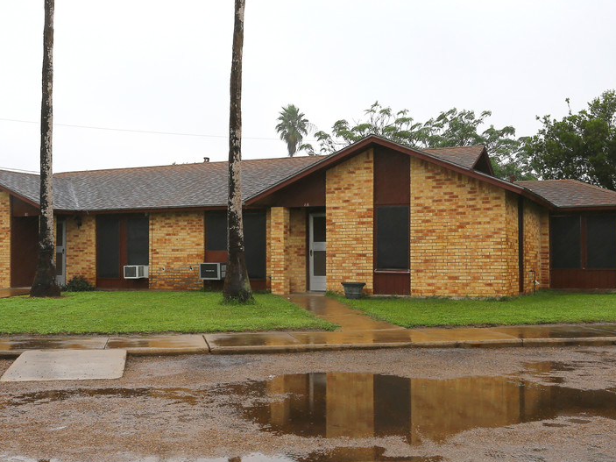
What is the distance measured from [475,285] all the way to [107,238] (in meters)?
12.2

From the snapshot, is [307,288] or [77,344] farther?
[307,288]

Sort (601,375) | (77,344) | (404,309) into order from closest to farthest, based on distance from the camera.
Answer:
(601,375)
(77,344)
(404,309)

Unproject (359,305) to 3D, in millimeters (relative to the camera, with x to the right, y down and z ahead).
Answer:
(1234, 1790, 16168)

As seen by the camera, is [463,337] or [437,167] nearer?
[463,337]

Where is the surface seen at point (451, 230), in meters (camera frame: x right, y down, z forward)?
(3.70, -0.03, 17.44)

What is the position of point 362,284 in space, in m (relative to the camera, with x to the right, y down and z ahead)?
(1.42, 1.40, 17.69)

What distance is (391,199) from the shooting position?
18033 millimetres

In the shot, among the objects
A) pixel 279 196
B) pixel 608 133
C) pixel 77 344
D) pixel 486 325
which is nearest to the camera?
pixel 77 344

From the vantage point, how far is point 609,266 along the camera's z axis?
69.9 feet

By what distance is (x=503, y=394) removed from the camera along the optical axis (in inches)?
289

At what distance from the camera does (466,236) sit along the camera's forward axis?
17.3m

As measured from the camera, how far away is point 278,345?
10.3 metres

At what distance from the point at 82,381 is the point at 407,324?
661 centimetres

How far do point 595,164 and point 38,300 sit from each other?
19.9m

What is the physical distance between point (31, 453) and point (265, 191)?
45.4ft

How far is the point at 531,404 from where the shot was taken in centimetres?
689

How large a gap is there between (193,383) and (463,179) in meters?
11.4

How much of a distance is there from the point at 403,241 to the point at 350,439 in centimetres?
1259

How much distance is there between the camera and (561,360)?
31.6 feet

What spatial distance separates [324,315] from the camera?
14348 mm

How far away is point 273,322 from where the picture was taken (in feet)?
41.4

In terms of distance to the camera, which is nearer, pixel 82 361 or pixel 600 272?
pixel 82 361
